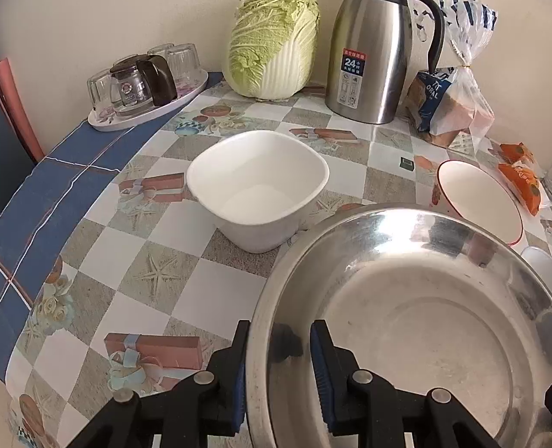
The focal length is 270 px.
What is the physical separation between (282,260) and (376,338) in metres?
0.07

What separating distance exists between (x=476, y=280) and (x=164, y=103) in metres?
0.51

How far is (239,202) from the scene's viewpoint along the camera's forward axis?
0.901 ft

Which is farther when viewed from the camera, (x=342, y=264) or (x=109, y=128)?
(x=109, y=128)

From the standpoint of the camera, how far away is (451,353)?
0.391ft

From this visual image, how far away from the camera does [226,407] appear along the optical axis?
0.201 ft

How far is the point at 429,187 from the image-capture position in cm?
29.7

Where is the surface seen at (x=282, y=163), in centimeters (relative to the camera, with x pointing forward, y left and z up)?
(25.9, -0.6, 6.0)

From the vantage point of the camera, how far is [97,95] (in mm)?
419

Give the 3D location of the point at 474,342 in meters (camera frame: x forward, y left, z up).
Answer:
(0.122, -0.130, -0.072)

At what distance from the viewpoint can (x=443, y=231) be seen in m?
0.16

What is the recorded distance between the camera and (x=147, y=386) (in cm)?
16.1

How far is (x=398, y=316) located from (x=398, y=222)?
0.201 ft

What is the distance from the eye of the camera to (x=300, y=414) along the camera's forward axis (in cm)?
9.4

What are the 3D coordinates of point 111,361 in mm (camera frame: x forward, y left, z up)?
(171, 142, -112)

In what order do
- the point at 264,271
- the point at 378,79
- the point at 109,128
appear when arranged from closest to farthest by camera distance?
the point at 264,271
the point at 378,79
the point at 109,128

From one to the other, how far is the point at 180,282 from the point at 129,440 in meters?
0.18

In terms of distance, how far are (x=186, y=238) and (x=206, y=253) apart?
30 mm

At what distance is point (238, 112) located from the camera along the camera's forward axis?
40.0 cm

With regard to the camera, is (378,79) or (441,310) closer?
(441,310)

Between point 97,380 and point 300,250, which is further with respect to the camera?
point 97,380

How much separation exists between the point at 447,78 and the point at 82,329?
1.807 ft

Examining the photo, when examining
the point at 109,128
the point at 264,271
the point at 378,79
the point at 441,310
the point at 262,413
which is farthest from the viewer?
the point at 109,128
